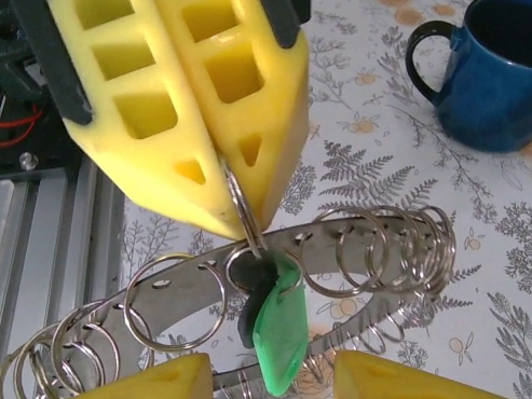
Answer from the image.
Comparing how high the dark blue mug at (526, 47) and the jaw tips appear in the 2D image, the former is higher.
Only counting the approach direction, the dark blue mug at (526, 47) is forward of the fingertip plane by 27.0 centimeters.
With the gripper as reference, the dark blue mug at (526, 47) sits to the right.
